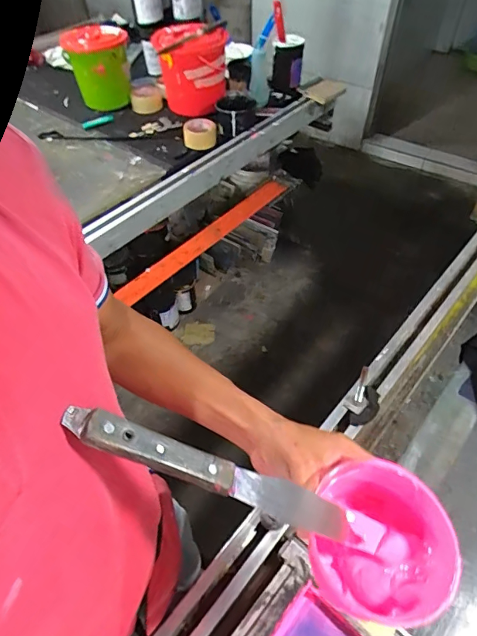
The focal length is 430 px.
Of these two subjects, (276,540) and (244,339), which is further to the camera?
(244,339)

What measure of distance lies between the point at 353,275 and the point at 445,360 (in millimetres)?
560

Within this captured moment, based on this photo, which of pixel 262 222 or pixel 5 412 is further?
pixel 262 222

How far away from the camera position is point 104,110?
1.267 metres

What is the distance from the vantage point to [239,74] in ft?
4.292

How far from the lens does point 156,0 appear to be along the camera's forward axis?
4.060 ft

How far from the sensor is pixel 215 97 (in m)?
1.198

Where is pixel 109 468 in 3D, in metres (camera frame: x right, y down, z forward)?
(-0.102, 0.119, 0.337)

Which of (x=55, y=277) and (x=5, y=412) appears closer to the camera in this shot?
(x=5, y=412)

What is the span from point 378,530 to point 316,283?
166.8 cm

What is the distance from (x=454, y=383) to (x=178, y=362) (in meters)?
0.523

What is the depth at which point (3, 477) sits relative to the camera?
0.231 metres

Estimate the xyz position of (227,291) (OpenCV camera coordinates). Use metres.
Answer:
(-0.050, -0.117, 1.877)

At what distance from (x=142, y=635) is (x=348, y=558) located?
0.817ft

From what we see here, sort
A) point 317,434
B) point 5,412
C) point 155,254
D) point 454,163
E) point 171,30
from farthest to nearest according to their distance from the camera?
1. point 454,163
2. point 155,254
3. point 171,30
4. point 317,434
5. point 5,412

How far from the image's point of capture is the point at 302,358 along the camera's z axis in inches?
66.03

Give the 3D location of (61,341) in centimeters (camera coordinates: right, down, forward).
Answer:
(-11.8, 1.5, 28.4)

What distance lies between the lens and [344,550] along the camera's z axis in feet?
1.244

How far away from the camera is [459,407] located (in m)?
0.720

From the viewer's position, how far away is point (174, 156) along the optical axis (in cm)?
116.6

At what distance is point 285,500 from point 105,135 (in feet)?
3.874

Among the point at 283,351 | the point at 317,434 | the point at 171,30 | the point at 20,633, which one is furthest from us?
the point at 283,351

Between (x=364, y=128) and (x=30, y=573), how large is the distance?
95.96 inches
